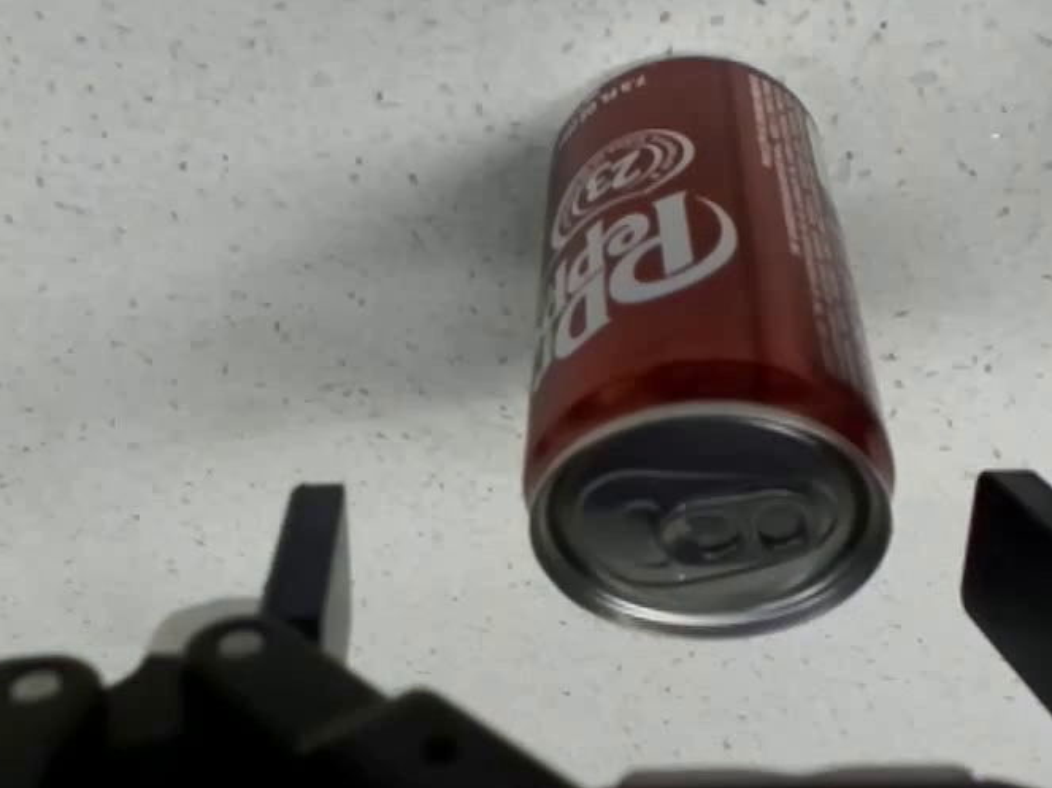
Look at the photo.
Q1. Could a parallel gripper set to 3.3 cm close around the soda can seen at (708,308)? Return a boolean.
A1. false

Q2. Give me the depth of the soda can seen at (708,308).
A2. 17.2 cm

